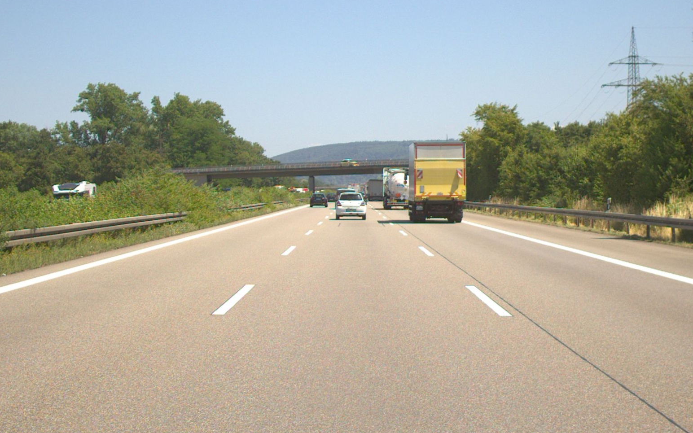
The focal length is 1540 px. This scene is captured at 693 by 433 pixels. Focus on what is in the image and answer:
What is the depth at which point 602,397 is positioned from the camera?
11.4 m

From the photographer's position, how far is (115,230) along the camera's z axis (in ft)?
138

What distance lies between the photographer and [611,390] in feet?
38.8

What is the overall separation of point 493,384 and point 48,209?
1048 inches

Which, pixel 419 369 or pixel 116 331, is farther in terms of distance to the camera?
pixel 116 331

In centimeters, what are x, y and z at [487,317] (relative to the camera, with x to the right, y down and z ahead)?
(169, 120, 1847)

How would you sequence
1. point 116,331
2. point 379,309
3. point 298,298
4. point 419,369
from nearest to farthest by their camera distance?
point 419,369 < point 116,331 < point 379,309 < point 298,298

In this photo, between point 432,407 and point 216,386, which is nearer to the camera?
point 432,407

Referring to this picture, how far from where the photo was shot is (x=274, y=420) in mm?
10215

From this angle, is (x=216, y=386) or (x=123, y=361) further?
(x=123, y=361)

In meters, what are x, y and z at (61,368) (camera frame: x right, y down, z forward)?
(-2.43, 1.29, 13.13)

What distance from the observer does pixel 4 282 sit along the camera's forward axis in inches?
984

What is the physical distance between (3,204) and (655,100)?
1534 inches

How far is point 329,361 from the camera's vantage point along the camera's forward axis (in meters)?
13.7

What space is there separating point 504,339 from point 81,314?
567cm

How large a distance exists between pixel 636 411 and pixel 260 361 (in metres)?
4.13

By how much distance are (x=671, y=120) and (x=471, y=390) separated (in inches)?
2224

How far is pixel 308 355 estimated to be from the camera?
46.9ft

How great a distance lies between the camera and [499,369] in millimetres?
13138

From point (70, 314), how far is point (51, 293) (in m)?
3.77

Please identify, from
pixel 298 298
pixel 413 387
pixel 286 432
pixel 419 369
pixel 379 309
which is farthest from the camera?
pixel 298 298

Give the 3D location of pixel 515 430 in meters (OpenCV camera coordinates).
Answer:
(1.08, 1.36, 9.90)

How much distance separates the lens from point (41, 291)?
22793 millimetres
